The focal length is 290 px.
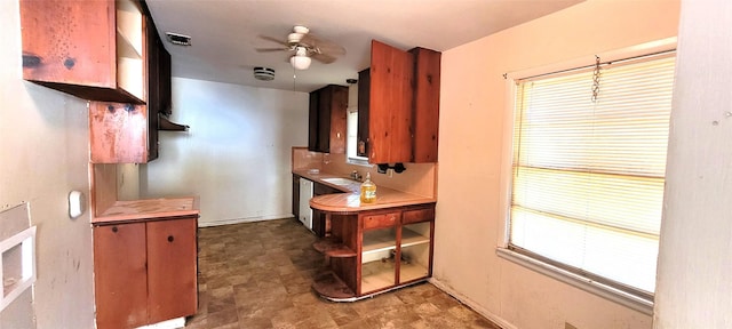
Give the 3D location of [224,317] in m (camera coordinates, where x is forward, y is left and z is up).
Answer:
(2.27, 1.09, -1.18)

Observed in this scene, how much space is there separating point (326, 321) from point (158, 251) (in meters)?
1.30

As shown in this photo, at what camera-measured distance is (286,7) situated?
74.4 inches

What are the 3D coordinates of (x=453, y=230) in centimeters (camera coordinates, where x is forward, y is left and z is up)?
(264, -79, -59)

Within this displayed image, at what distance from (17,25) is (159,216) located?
50.0 inches

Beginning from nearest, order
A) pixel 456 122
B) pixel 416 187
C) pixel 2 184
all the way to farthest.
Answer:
pixel 2 184 < pixel 456 122 < pixel 416 187

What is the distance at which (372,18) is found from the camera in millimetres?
2033

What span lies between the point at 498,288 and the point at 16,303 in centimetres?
261

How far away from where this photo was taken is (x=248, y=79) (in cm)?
414

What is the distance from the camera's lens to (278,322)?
7.28 ft

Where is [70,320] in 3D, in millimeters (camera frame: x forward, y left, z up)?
(1560, 1565, -826)

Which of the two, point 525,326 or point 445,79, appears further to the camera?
point 445,79

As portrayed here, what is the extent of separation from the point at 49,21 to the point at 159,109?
4.85 ft

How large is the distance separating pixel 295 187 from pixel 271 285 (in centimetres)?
245

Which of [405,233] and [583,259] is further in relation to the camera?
[405,233]

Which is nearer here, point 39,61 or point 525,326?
point 39,61

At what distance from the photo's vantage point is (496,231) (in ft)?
7.36

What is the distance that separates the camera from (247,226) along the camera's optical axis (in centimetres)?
459

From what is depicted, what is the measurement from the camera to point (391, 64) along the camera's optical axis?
8.08 feet

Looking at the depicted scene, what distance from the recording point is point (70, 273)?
5.13 ft

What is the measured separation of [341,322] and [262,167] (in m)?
3.33

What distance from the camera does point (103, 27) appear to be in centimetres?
128

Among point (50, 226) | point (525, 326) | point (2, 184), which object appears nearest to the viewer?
point (2, 184)
